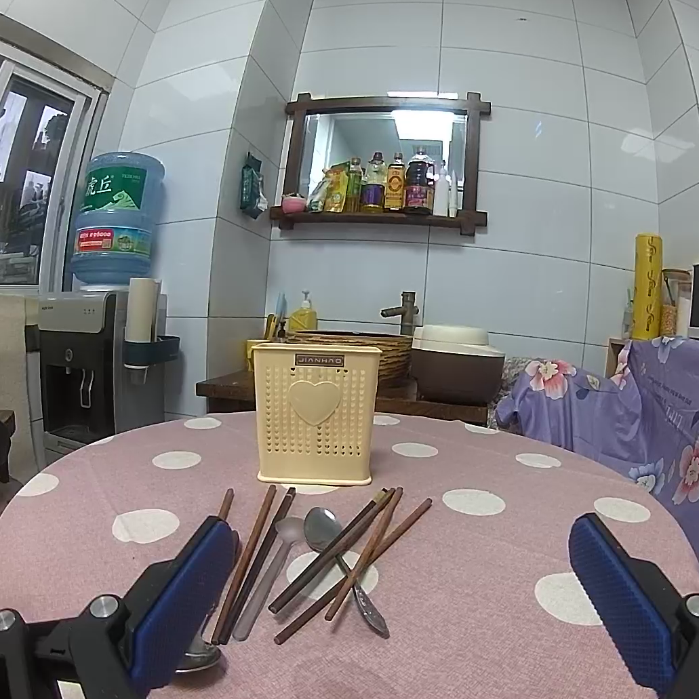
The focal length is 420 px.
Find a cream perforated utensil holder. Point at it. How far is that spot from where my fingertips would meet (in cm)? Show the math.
Where the fingertips would meet: at (403, 514), depth ~ 12.9 cm
Cream perforated utensil holder: at (317, 414), depth ~ 44.8 cm
Forward = object depth - fingertip depth = 44.8 - 12.9 = 31.9 cm
Right of the fingertips ~ -9.0 cm
Down from the fingertips ~ -2.0 cm
Distance = sqrt(forward**2 + right**2 + down**2) = sqrt(31.9**2 + (-9.0)**2 + (-2.0)**2) = 33.2 cm
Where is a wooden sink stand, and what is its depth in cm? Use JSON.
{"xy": [232, 391], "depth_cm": 105.5}
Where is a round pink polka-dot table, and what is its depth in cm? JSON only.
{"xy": [535, 672], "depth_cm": 19.1}
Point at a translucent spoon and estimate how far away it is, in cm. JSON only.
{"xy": [270, 574], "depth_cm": 27.8}
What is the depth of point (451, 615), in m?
0.248
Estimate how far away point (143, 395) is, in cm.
103.7
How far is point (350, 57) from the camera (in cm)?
126.2
